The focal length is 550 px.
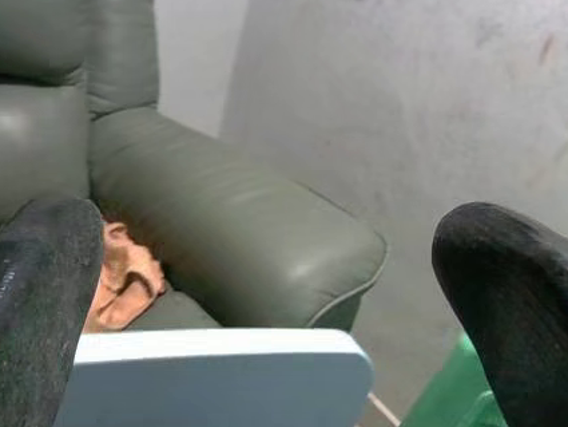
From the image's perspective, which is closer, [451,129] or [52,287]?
[52,287]

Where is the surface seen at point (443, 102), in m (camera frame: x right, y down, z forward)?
(0.288, -0.204, 1.008)

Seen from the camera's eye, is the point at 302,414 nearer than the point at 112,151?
Yes

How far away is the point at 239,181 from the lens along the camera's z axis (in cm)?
84.3

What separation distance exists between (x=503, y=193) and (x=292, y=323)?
17.99 inches

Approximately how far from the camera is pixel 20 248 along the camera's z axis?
0.237ft

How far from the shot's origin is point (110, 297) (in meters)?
0.740

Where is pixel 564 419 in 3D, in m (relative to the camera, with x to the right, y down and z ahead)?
(0.036, 0.026, 0.075)

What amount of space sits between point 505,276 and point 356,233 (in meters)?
0.743

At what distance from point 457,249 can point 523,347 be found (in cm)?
2.1

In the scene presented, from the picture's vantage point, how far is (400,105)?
1072 mm

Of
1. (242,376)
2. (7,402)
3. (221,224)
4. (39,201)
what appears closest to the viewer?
(7,402)

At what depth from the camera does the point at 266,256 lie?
30.36 inches

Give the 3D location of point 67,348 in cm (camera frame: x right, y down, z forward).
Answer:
(-3.5, 2.1, 8.5)

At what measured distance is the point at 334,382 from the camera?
0.467 meters

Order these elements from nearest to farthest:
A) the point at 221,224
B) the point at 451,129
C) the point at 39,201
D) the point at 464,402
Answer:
1. the point at 39,201
2. the point at 464,402
3. the point at 221,224
4. the point at 451,129

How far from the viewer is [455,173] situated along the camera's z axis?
3.290ft

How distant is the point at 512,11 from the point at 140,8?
2.141 feet

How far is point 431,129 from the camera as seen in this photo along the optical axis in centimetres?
102.8

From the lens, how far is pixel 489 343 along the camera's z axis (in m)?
0.092

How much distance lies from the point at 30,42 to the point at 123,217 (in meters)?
0.312

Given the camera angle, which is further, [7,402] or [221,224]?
[221,224]

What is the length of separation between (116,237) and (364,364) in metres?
0.467
